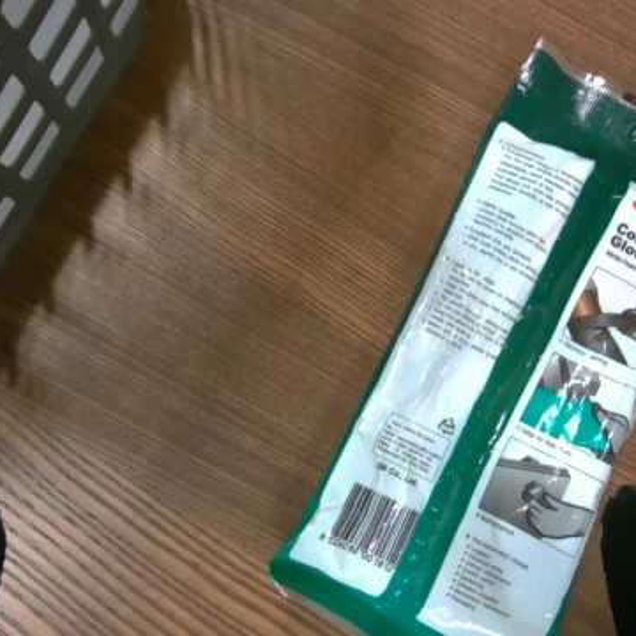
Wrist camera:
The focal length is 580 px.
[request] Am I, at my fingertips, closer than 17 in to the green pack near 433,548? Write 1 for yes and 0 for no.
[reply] 1
